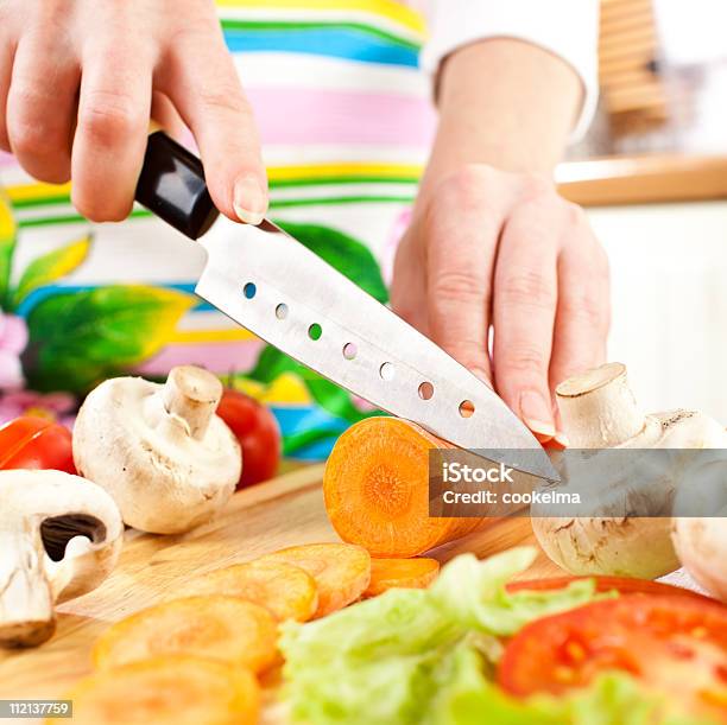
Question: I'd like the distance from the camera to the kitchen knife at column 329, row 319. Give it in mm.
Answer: 477 mm

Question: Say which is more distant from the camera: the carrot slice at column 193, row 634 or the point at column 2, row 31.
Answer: the point at column 2, row 31

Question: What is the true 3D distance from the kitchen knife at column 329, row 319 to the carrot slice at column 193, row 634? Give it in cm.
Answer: 12.7 cm

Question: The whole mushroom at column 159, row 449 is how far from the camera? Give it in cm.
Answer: 49.2 cm

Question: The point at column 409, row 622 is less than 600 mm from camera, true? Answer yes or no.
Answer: yes

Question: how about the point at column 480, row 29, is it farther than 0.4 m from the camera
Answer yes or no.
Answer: yes

